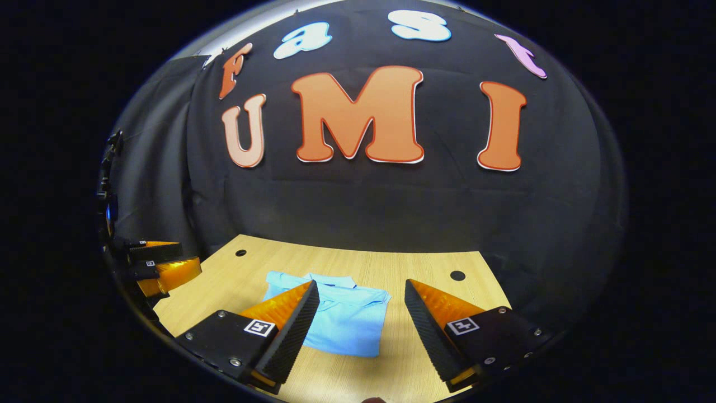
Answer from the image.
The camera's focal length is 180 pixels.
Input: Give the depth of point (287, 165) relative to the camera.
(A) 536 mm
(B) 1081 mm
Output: (A) 536 mm
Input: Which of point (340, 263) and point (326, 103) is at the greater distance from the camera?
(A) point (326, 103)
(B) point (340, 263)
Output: (B) point (340, 263)
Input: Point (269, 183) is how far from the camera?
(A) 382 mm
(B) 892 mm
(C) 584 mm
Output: (C) 584 mm
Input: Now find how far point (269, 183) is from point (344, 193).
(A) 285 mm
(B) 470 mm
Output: (A) 285 mm
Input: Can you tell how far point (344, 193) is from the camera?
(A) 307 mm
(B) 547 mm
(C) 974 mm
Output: (B) 547 mm
